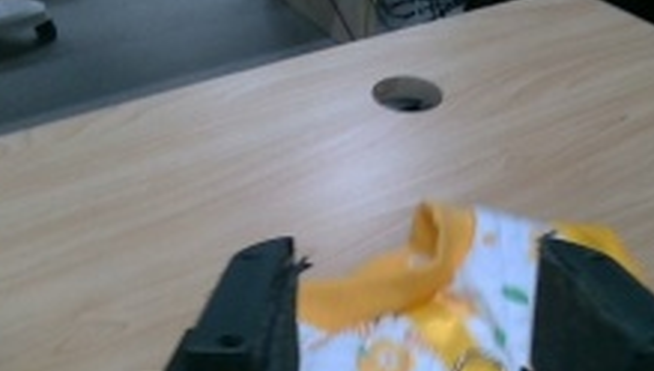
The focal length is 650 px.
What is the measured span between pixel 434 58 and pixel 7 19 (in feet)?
4.765

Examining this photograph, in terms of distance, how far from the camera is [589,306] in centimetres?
7.5

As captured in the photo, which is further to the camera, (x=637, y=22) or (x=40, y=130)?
(x=637, y=22)

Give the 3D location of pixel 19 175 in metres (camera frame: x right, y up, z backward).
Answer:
(-0.178, 0.005, -0.385)

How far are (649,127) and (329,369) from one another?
0.990ft

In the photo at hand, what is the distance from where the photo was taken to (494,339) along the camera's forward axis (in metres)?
0.262

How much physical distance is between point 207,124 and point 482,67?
0.683 ft

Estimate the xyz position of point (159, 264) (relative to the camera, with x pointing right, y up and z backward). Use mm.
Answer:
(-84, -40, -326)

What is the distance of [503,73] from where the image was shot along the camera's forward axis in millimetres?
483

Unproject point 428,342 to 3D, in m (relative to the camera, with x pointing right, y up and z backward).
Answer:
(0.042, -0.064, -0.260)

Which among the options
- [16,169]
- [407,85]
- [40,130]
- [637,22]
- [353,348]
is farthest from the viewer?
[637,22]

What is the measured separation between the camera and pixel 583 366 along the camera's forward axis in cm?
7.6

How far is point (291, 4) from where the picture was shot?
6.324ft

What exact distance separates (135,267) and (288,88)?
0.621 ft

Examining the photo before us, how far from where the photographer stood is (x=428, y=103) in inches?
17.70

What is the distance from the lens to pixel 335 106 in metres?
0.446

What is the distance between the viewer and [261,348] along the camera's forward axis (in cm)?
7.4

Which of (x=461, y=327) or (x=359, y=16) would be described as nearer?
(x=461, y=327)

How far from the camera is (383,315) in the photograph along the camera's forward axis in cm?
27.6

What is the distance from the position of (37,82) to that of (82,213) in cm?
136.3

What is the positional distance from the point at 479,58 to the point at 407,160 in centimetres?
14.8

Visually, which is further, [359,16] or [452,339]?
[359,16]

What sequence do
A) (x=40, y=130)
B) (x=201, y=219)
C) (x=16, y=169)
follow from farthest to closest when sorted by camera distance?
(x=40, y=130)
(x=16, y=169)
(x=201, y=219)
